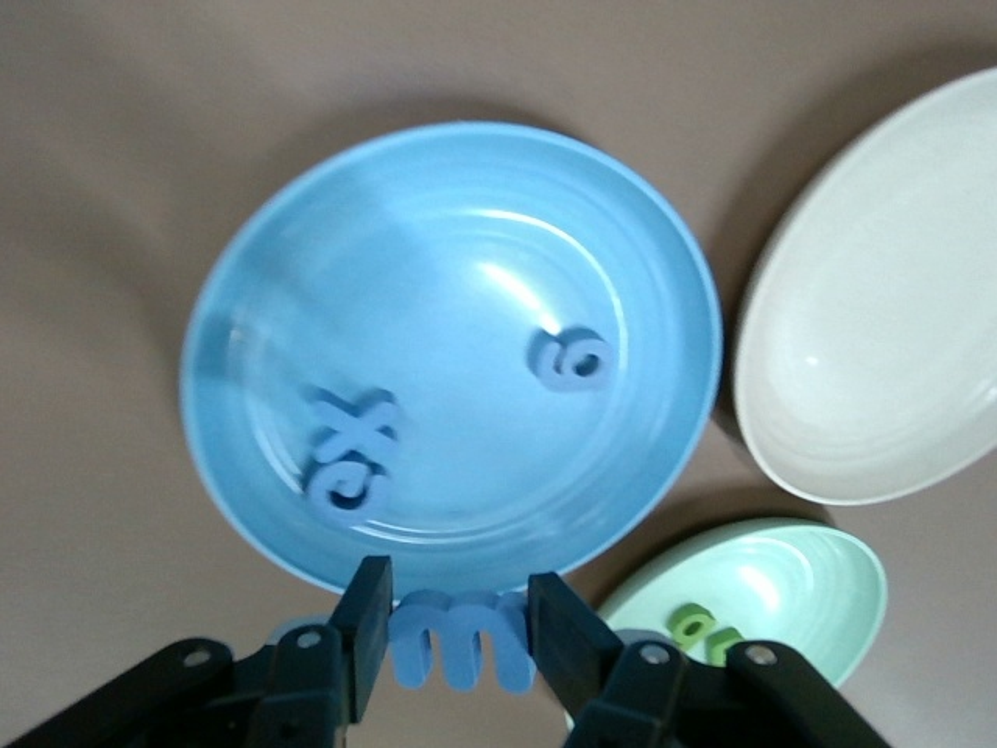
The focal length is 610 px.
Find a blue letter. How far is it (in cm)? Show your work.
Location: (461, 636)
Endpoints: (389, 641), (527, 643)
Span in pixels = sqrt((527 - 389)^2 + (643 - 641)^2) = 138 px
Actual span: about 3.5 cm
Distance = focal length * actual span / span in pixels = 610 * 3.5 / 138 = 15.5 cm
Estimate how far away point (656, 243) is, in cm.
21.9
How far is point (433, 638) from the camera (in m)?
0.219
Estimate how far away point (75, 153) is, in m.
0.179
